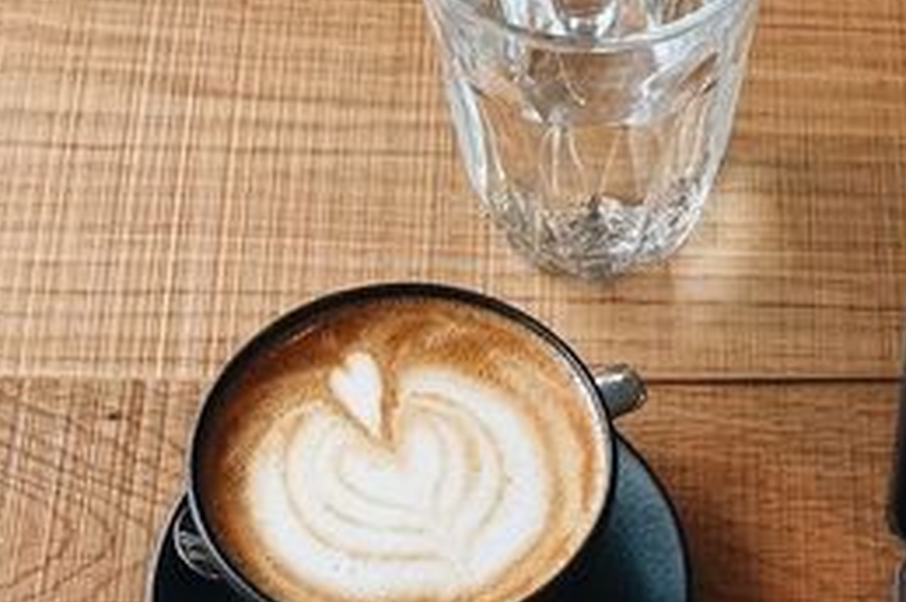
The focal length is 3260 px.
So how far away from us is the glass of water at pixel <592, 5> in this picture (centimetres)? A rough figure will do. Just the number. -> 76
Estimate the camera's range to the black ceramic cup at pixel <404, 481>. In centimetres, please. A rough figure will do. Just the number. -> 66
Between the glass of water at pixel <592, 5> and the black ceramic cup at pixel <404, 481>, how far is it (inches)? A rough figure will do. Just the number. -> 6
